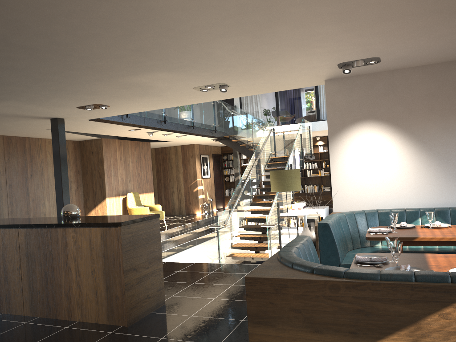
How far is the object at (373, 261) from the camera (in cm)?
312.3
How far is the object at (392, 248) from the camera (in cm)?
307.3
